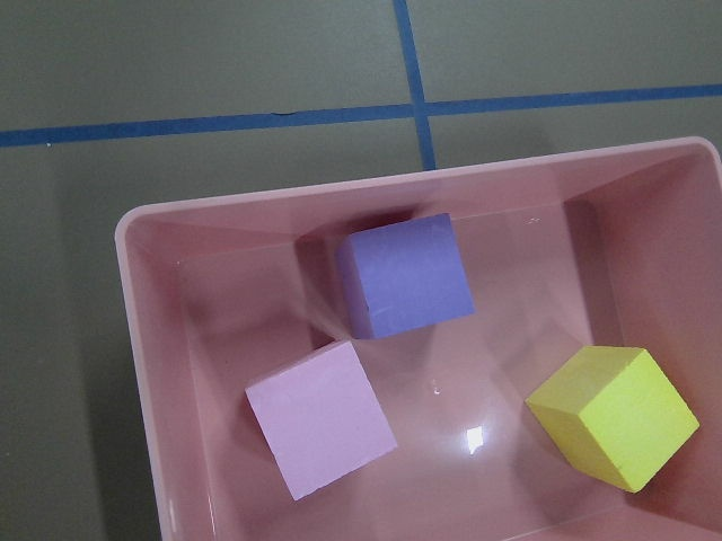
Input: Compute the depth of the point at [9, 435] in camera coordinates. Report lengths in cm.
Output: 30.5 centimeters.
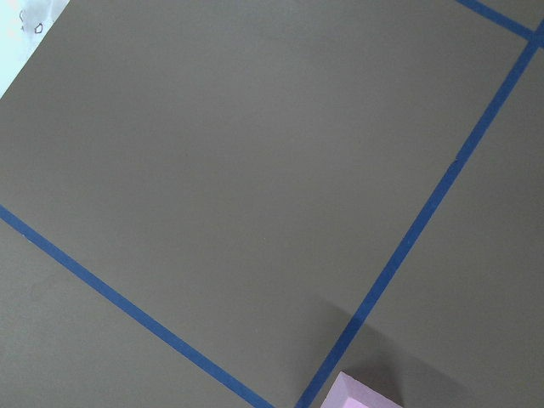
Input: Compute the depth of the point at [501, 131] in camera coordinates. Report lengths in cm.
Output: 34.5 centimeters.
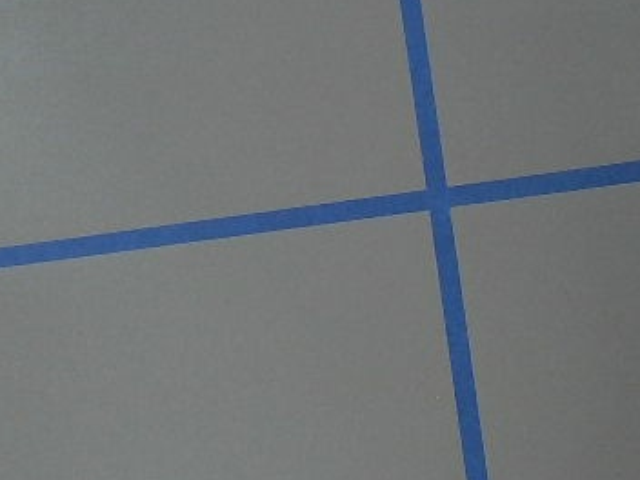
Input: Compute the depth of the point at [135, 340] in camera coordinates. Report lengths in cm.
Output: 41.6 centimeters.
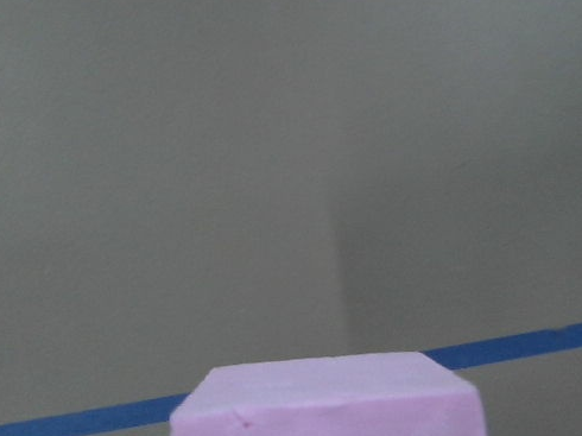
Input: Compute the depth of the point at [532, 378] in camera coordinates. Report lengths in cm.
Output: 26.3 centimeters.
